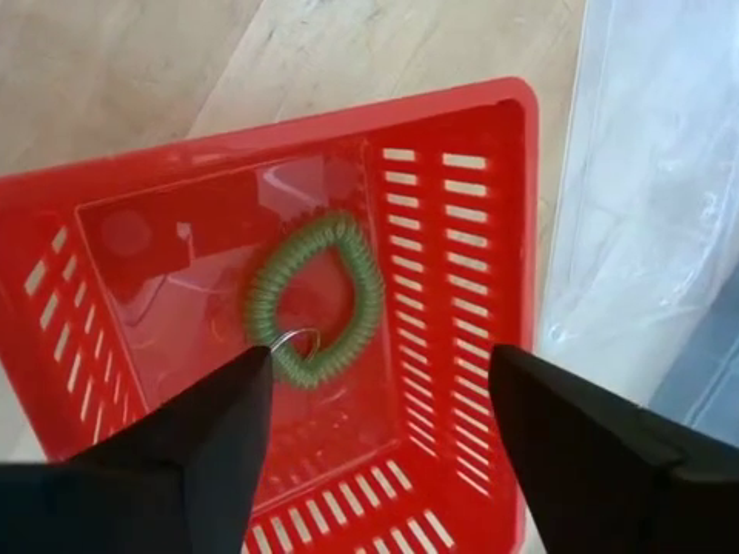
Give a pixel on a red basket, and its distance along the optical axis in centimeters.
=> (453,231), 14 centimeters
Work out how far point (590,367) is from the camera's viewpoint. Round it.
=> About 27 centimeters.
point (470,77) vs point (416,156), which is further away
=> Point (470,77).
